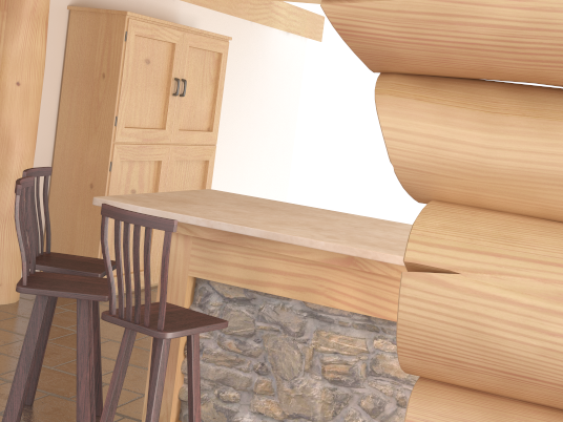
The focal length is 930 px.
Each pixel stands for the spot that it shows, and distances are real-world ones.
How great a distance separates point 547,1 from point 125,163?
6.13 meters

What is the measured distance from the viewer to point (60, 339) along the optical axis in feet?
21.5

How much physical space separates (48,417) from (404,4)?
3.60 meters

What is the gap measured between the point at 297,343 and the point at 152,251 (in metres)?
4.33

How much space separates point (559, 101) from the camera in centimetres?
230

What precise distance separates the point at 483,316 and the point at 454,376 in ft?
0.71

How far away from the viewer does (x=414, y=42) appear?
2291 mm

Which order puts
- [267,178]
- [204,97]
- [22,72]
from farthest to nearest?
[267,178] > [204,97] > [22,72]

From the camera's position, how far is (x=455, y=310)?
2241 mm

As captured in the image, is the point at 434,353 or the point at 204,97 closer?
the point at 434,353

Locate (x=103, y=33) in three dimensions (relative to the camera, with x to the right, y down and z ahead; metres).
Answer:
(-1.47, -1.47, 7.62)

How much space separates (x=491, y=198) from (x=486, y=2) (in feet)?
1.64

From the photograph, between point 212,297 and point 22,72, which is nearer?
point 212,297

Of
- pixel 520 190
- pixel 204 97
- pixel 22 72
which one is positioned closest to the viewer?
pixel 520 190

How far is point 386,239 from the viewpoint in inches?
172

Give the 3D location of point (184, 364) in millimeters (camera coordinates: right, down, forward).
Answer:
(-475, 750, 4606)

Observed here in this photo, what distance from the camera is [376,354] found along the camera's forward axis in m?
4.22

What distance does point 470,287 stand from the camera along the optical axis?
222 centimetres

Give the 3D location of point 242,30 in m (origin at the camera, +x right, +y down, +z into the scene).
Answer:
(-0.45, -2.07, 10.63)

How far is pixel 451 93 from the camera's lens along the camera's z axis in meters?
2.38

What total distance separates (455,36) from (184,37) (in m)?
6.37

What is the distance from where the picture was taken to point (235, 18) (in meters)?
10.4

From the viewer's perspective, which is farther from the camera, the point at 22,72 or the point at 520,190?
the point at 22,72
